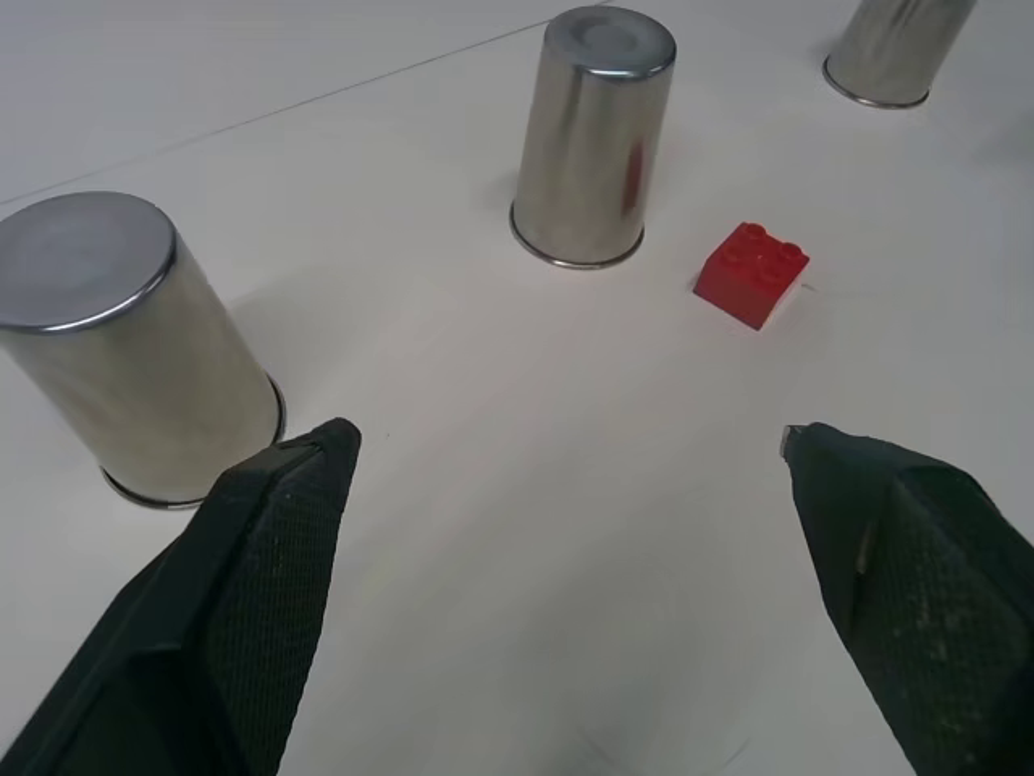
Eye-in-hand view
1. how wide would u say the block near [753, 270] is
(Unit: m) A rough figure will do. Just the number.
0.03
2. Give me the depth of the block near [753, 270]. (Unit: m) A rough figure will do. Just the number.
0.25
